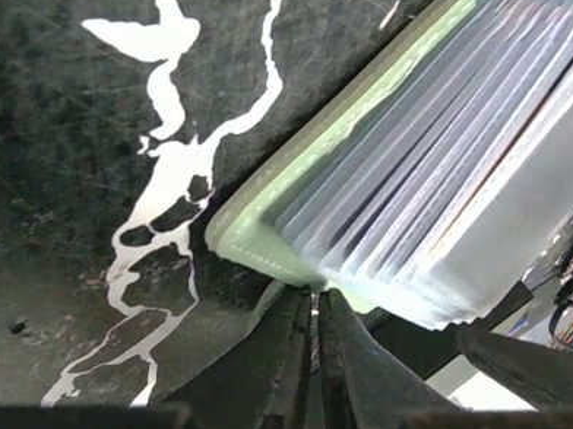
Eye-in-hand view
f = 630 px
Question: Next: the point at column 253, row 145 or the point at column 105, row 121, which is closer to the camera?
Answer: point at column 105, row 121

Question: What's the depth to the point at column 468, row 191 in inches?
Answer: 3.9

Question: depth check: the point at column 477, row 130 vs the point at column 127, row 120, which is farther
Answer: point at column 477, row 130

